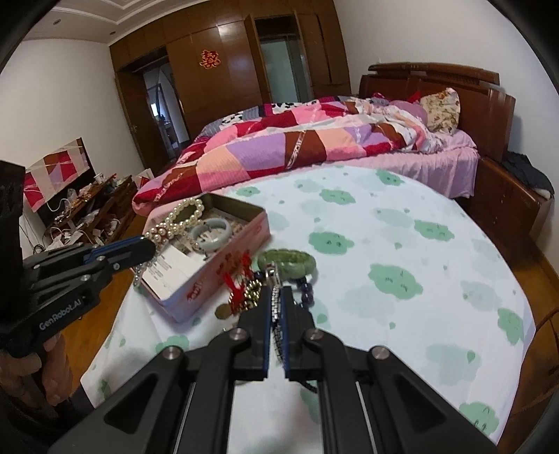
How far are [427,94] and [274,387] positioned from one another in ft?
6.520

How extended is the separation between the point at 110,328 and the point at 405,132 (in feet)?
6.596

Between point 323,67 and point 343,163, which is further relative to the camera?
point 323,67

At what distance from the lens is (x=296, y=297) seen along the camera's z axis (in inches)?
9.52

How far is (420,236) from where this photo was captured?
258 mm

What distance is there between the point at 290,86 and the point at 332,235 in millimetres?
4062

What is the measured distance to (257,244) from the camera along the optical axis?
0.315 m

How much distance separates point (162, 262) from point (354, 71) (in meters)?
3.618

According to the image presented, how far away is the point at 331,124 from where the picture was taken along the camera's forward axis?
3.252ft

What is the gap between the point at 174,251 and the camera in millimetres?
334

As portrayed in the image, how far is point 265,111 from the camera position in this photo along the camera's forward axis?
179.7cm

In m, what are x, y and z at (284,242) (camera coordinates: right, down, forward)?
(0.017, 0.006, 0.319)

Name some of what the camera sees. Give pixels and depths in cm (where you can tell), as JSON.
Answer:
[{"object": "necklace", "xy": [178, 218]}, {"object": "red tassel charm", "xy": [237, 294], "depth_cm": 24.0}, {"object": "round table", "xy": [384, 244], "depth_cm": 26.8}]

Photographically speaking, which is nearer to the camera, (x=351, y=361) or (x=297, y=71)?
(x=351, y=361)

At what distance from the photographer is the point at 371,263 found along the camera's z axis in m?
0.251

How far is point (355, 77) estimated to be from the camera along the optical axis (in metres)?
2.424

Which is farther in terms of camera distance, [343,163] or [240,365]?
[343,163]

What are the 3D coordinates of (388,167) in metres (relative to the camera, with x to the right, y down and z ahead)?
(0.526, -0.323, 0.835)
